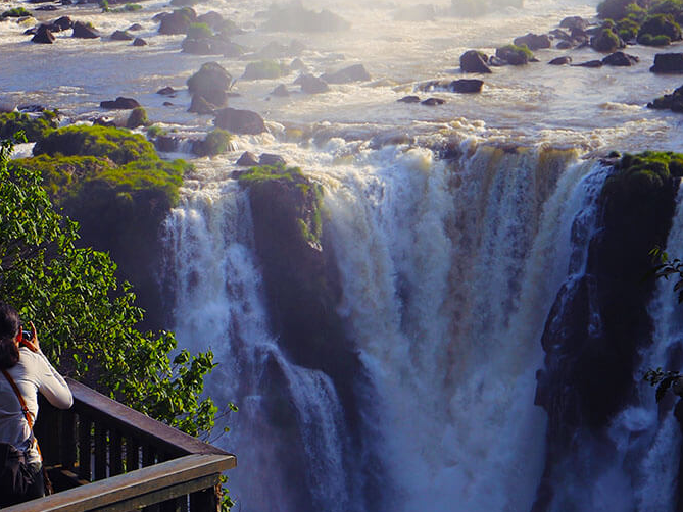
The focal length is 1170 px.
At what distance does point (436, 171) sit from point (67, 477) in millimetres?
19483

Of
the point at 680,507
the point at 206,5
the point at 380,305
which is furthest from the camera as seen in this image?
the point at 206,5

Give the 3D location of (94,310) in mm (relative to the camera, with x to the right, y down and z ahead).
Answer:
(-2237, 495, 10457)

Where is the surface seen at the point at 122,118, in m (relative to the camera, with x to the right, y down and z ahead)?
(-5.58, -3.50, 29.43)

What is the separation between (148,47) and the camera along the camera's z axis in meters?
43.0

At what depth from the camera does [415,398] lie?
23171 millimetres

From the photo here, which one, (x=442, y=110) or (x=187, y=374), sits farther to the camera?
(x=442, y=110)

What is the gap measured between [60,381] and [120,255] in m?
17.3

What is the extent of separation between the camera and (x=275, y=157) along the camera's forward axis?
24995 mm

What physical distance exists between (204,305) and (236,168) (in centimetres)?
360

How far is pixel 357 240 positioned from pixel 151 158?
4873 millimetres

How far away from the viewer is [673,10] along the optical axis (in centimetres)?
4471

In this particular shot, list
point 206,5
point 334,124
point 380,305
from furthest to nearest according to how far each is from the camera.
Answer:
point 206,5 > point 334,124 > point 380,305

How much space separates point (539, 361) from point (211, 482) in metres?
18.9

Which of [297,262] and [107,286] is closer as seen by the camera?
[107,286]

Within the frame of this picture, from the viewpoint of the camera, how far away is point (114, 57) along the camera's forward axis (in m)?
40.2

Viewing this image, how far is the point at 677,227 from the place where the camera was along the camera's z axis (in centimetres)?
2122

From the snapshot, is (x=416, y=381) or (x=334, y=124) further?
(x=334, y=124)

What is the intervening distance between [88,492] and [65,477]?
4.13 ft

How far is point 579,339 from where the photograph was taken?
21.8 m

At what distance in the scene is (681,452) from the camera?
66.7 feet

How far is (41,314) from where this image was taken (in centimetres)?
1014

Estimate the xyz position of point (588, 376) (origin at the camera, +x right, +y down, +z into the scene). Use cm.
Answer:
(440, 217, 2147)
